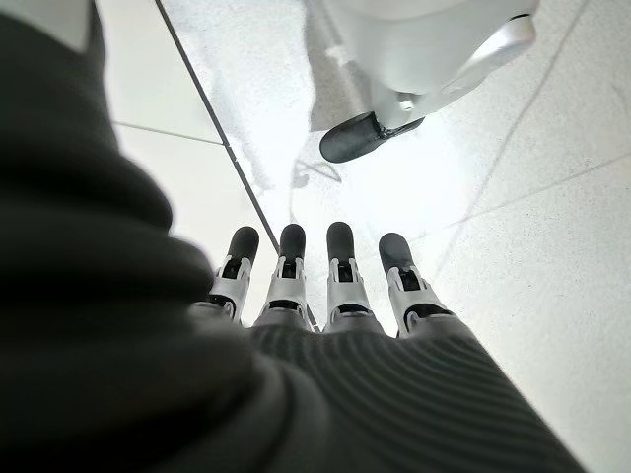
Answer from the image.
Compute the depth of the floor at (532, 246) in camera coordinates. I need it in millimetres. No need to be exact. Answer in JSON.
=> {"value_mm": 502}
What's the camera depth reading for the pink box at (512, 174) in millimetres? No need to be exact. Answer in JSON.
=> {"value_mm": null}
